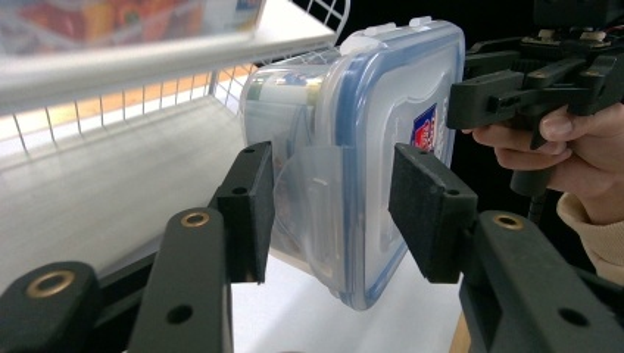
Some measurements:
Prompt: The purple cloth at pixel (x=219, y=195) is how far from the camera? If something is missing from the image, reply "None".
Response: None

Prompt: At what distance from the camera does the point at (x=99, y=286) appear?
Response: 6.2 cm.

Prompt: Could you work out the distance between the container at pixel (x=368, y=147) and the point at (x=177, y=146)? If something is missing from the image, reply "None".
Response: 34.2 cm.

